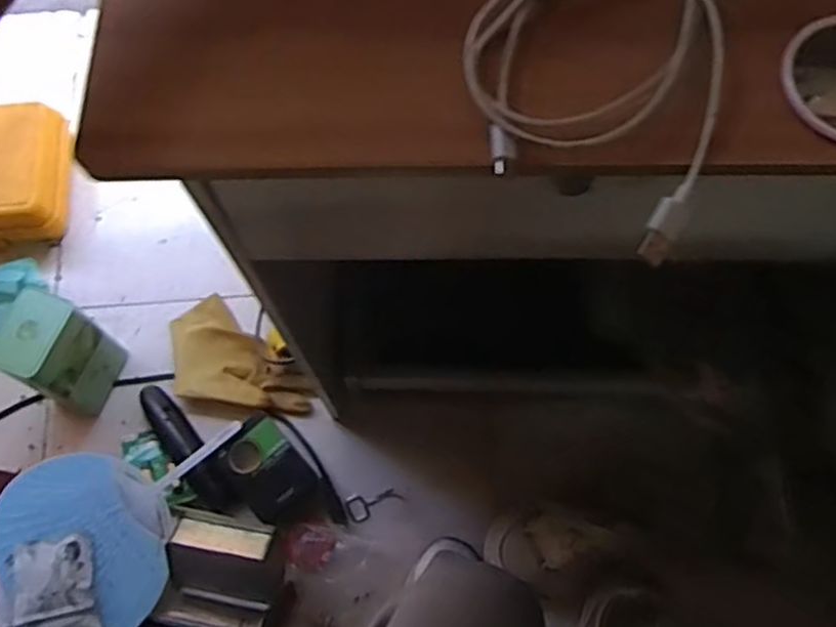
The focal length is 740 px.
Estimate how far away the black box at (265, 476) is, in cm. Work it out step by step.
Edge pixels: (235, 435), (299, 515)
Actual span ≈ 13.3 cm
Apparent span = √((299 − 235)² + (515 − 435)²) = 102 px
Depth = focal length × actual span ÷ apparent span = 740 × 13.3 ÷ 102 = 96.5 cm
